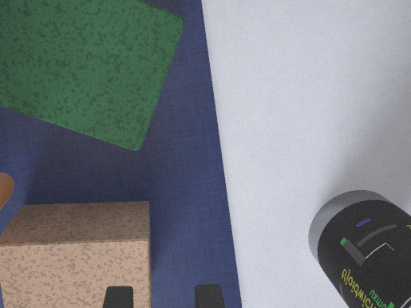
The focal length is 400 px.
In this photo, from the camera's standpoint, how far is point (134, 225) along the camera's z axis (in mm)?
200

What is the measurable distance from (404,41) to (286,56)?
6.5cm

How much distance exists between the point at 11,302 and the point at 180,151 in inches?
4.49

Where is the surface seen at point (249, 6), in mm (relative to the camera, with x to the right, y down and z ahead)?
(22, -75, 207)

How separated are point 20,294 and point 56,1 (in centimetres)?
13.7

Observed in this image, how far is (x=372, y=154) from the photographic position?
0.789 feet

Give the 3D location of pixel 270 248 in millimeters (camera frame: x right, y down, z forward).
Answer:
(40, 59, 251)

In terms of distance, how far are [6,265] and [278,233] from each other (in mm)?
153

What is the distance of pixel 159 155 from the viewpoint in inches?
8.77

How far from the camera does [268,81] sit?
22.0 cm

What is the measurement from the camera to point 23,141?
0.211 m

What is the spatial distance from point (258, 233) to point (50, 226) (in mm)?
121

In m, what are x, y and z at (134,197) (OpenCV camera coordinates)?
(-0.041, 0.025, 0.228)

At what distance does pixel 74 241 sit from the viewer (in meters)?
0.184

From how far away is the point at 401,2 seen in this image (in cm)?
21.6

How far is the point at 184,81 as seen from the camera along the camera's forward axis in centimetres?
21.3

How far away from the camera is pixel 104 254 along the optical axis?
187mm
